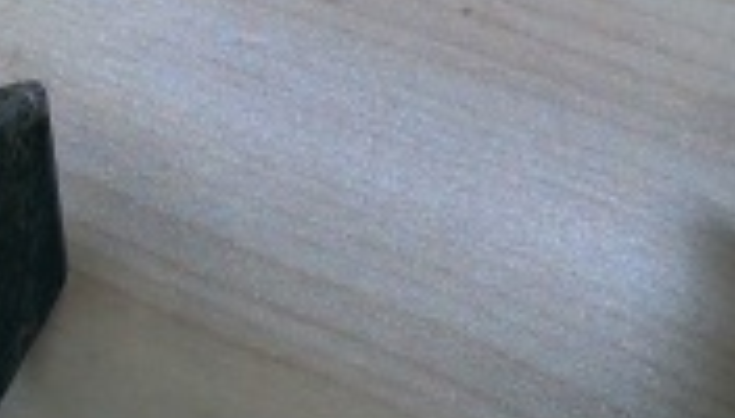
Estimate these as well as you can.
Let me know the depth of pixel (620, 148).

The depth is 11 centimetres.

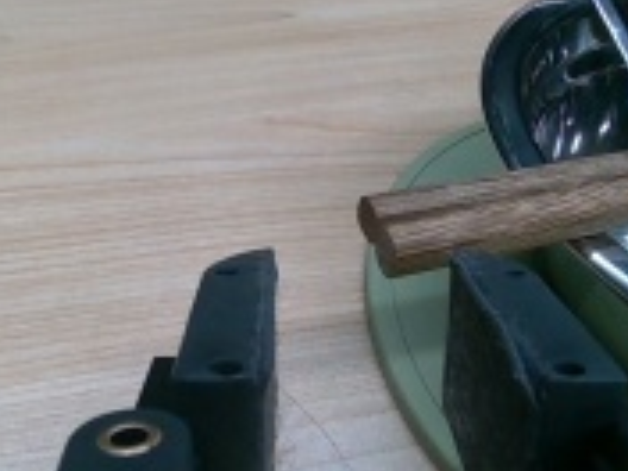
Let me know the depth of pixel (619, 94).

The depth is 18 centimetres.

